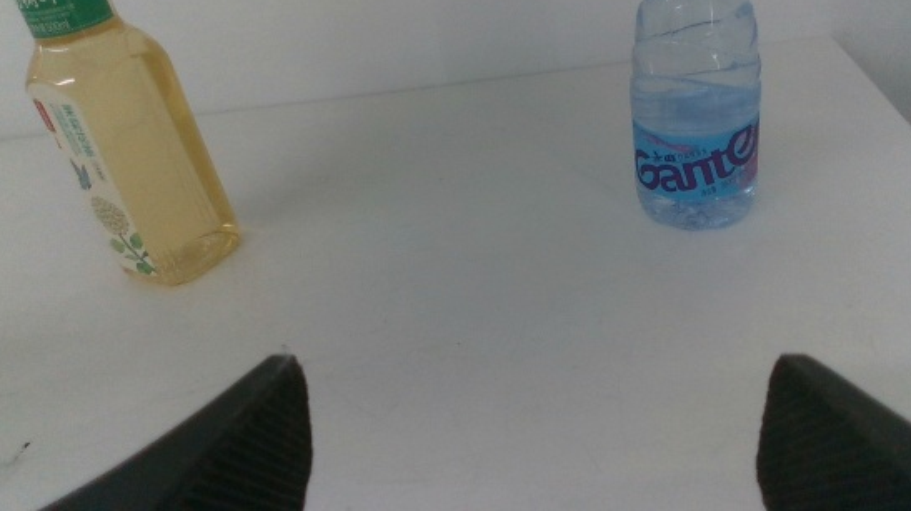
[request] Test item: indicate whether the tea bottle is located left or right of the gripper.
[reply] In this image, the tea bottle sits on the gripper's left.
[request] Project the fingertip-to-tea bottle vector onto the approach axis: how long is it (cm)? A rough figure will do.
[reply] The approach depth from the fingertips to the tea bottle is about 27cm.
